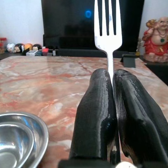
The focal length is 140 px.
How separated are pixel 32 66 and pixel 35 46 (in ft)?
3.52

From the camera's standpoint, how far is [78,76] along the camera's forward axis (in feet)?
2.00

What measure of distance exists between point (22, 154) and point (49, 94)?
0.821 ft

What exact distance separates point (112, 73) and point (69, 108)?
30.2 cm

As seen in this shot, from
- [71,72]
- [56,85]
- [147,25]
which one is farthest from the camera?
[147,25]

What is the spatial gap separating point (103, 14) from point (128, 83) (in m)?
0.08

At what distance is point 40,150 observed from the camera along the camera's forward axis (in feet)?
0.71

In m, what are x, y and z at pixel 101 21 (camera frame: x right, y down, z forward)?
(0.017, -0.060, 0.136)

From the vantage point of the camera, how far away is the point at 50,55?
150.5 centimetres

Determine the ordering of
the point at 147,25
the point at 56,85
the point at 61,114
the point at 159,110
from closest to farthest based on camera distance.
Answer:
the point at 159,110
the point at 61,114
the point at 56,85
the point at 147,25

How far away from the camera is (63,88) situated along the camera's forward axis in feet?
1.65

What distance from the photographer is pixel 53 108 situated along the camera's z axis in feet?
1.28

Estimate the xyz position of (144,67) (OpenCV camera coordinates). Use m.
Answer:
(0.325, -0.087, 0.747)

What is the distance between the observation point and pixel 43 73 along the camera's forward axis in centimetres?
65.4

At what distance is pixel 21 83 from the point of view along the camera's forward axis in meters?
0.55

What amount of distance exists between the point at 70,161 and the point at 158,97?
469 mm

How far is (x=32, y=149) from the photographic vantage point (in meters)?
0.23

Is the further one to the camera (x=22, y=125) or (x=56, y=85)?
(x=56, y=85)

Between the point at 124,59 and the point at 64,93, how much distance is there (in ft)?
1.44

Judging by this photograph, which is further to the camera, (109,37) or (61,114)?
(61,114)

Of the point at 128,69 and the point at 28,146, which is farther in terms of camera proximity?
the point at 128,69

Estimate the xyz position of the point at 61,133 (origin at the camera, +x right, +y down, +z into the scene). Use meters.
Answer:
(-0.047, 0.106, 0.309)

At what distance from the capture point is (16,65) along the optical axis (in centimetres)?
77.1
